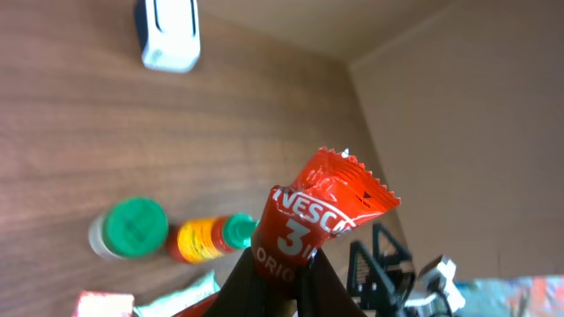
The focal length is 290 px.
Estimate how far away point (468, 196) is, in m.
0.798
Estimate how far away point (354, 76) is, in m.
1.028
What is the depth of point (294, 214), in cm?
7.5
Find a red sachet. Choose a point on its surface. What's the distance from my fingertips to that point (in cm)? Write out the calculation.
Where the fingertips would meet: pixel (280, 260), depth ≈ 9.5 cm
Red sachet: pixel (336, 197), depth ≈ 7.5 cm
Forward = object depth - fingertip depth = 7.5 - 9.5 = -2.0 cm
Right of the fingertips ≈ 1.5 cm
Down from the fingertips ≈ -2.4 cm
Distance = √(forward² + right² + down²) = √((-2.0)² + 1.5² + (-2.4)²) = 3.5 cm
